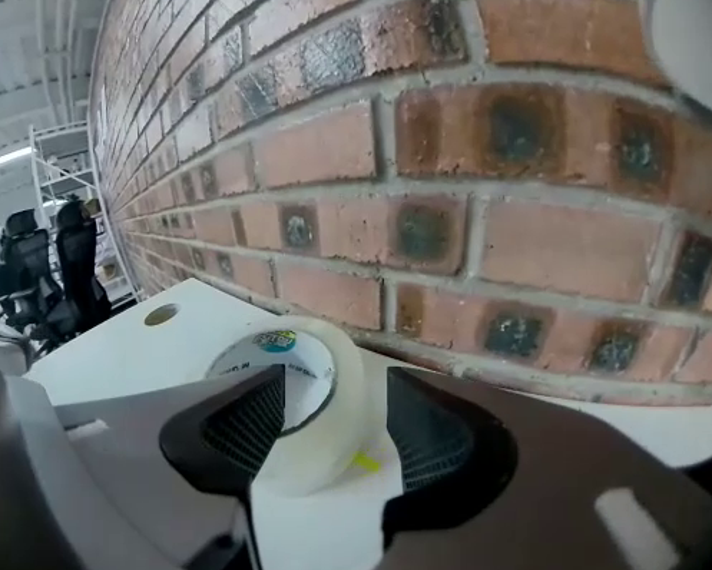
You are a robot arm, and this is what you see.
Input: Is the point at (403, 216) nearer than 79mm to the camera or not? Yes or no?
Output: No
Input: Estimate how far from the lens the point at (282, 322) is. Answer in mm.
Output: 151mm.
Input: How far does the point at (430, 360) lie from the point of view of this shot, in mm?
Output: Its depth is about 167mm.
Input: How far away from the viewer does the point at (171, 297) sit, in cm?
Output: About 28.6cm.
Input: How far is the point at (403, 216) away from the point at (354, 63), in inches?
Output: Looks like 3.9in.
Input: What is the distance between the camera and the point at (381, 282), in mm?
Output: Roughly 156mm from the viewpoint.
